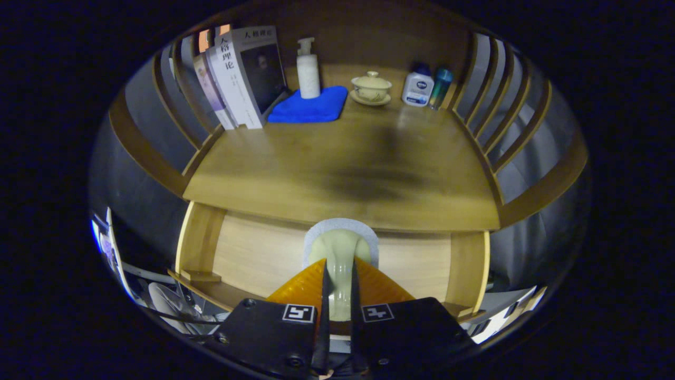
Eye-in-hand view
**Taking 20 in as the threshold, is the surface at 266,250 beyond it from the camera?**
No.

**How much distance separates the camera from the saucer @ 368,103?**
12.1 in.

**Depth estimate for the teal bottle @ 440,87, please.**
10.5 in.

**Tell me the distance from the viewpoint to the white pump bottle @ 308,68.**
9.8 in.

